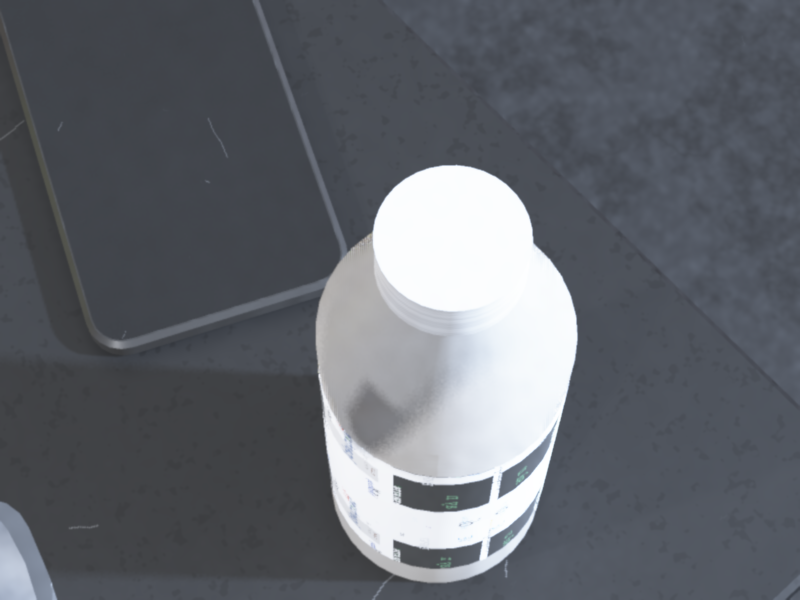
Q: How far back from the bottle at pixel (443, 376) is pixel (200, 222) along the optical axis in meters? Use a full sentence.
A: Relative to the bottle at pixel (443, 376), pixel (200, 222) is further back by 0.148 m.
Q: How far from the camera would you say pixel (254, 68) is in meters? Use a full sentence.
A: Looking through the camera, pixel (254, 68) is about 0.536 m away.
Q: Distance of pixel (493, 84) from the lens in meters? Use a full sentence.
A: The image puts pixel (493, 84) at a depth of 1.256 m.
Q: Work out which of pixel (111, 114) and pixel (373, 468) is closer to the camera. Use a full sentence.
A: Between pixel (111, 114) and pixel (373, 468), the one that comes first in depth is pixel (373, 468).
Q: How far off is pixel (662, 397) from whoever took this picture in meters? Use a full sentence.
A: Pixel (662, 397) appears at a camera distance of 0.507 m.
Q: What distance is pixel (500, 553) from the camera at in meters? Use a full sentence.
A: The camera is separated from pixel (500, 553) by 0.480 m.
